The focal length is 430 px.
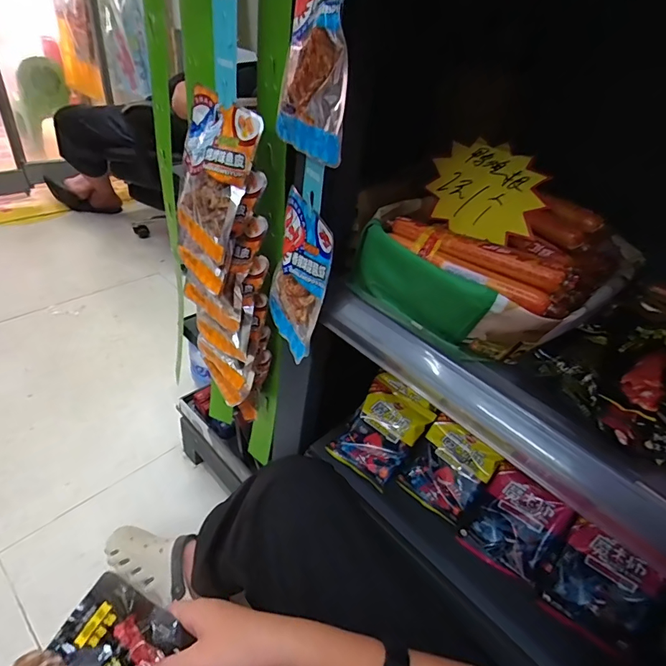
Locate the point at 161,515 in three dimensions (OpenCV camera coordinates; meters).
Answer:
(-0.417, 0.443, 1.032)

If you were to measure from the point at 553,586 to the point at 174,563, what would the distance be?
2.195 ft

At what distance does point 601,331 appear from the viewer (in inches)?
17.02

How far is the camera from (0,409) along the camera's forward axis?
44.88 inches

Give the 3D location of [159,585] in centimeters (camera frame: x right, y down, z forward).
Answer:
(-33.0, 48.2, 81.1)

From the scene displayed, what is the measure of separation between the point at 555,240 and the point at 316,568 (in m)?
0.396

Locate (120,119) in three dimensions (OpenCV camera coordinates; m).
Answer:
(-0.816, -0.819, 1.631)

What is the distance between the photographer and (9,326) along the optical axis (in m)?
1.392

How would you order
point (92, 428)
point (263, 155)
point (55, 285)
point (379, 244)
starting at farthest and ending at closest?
point (55, 285) > point (92, 428) > point (263, 155) > point (379, 244)

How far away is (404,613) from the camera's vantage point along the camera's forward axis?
0.426 m

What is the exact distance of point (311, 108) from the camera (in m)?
0.344

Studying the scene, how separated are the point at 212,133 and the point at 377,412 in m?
0.435

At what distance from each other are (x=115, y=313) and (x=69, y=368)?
0.289 m

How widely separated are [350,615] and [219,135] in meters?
0.498

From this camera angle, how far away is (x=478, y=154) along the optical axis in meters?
0.457

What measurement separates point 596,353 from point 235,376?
1.531 ft

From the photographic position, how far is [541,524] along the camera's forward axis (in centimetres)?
53.9

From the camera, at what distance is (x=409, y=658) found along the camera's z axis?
375mm

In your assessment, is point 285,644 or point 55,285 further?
point 55,285

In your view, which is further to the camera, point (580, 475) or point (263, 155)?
point (263, 155)

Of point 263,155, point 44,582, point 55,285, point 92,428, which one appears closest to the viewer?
point 263,155

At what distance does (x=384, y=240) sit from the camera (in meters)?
0.393

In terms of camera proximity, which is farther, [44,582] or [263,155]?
[44,582]
